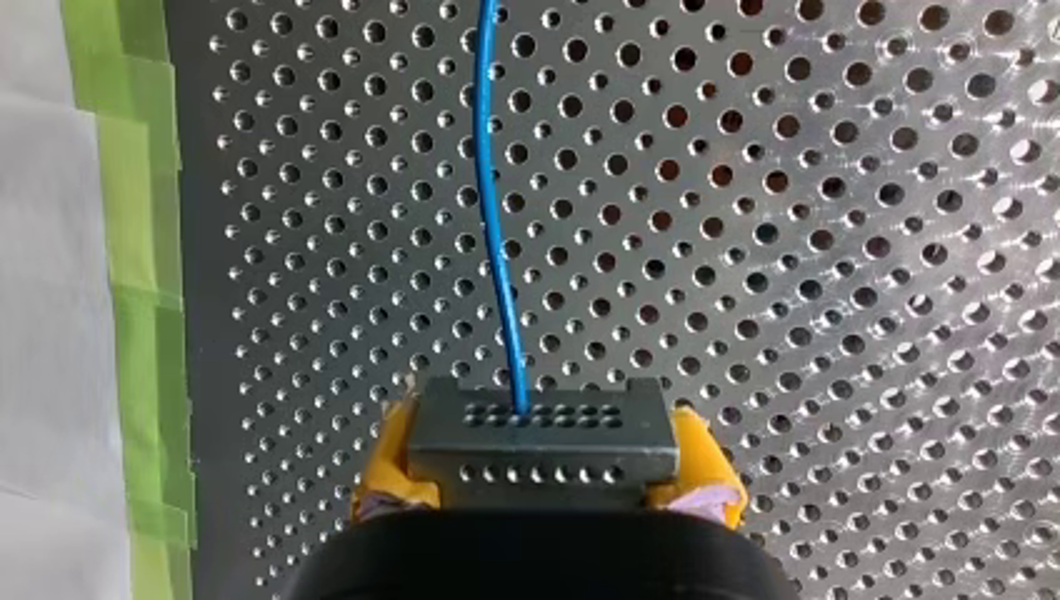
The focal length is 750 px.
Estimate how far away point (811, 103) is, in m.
0.271
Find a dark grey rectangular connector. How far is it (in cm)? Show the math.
Pixel: (576, 456)
Opposite edges: (411, 442), (673, 442)
Size in the image = 673 − 411 = 262 px
Real size ≈ 3.9 cm
Distance from the camera = focal length × real size / size in the image = 750 × 3.9 / 262 = 11.2 cm
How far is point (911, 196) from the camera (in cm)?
27.5
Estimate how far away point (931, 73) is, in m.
0.260
